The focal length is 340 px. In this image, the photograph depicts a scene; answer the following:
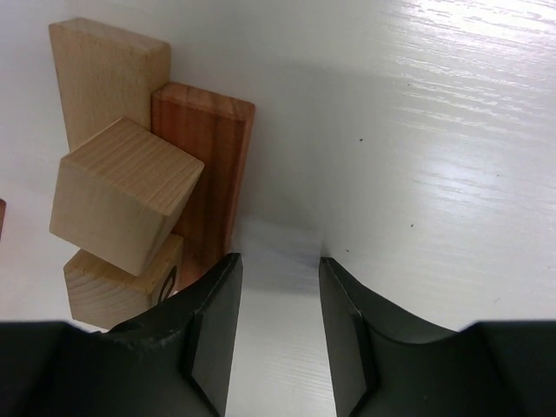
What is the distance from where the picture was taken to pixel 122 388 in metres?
0.046

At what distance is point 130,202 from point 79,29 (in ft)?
0.176

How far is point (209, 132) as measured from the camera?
105 millimetres

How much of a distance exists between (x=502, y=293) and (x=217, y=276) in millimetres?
121

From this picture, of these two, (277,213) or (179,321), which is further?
(277,213)

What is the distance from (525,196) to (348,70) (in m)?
0.076

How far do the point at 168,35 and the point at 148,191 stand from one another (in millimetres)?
51

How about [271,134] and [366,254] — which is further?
[366,254]

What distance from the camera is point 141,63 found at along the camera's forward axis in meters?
0.097

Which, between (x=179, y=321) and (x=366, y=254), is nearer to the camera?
(x=179, y=321)

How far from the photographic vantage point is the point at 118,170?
0.089 metres

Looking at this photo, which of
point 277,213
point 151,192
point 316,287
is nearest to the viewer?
point 151,192

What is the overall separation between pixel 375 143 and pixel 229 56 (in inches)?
2.15

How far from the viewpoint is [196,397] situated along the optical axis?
71mm

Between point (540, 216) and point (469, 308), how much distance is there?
0.053m

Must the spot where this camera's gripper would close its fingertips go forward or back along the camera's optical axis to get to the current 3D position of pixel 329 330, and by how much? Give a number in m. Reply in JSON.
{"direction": "back", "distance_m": 0.036}

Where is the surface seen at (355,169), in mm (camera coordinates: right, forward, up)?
(25, 122, 15)

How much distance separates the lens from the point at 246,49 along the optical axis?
0.339ft

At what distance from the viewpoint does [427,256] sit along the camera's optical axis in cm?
13.9

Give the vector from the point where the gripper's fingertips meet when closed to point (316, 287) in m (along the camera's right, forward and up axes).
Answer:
(0.018, 0.010, -0.013)

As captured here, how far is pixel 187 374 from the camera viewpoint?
0.210 ft

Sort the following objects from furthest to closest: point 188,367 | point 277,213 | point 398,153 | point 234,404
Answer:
point 234,404, point 277,213, point 398,153, point 188,367

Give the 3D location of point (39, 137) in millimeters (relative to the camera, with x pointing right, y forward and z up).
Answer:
(-96, 133, 30)

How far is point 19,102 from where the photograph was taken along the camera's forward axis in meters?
0.125

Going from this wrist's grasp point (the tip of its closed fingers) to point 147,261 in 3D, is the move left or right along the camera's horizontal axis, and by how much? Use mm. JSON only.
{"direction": "left", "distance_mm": 38}

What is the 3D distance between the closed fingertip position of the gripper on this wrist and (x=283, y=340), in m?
0.063

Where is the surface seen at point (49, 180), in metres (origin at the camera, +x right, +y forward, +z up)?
(-0.101, 0.145, 0.014)
